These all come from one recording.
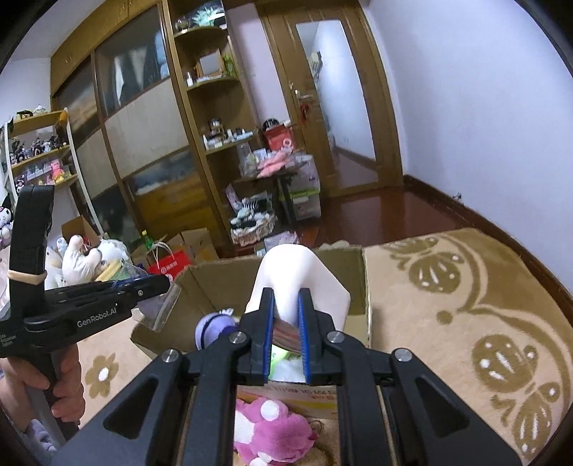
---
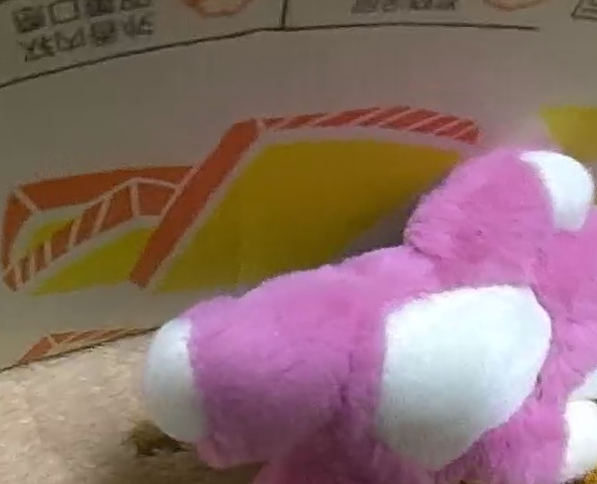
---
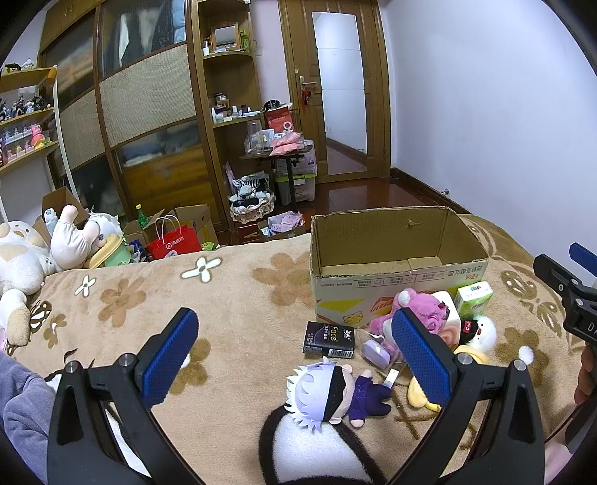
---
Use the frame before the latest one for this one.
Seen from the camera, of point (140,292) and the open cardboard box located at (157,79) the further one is point (140,292).
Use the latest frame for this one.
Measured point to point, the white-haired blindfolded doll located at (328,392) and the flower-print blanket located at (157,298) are 0.379 m apart.
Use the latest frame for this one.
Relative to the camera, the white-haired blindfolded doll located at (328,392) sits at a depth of 0.200 m.
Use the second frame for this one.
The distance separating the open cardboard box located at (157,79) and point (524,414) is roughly 0.089 m.
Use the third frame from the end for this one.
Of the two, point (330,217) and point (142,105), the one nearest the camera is point (142,105).
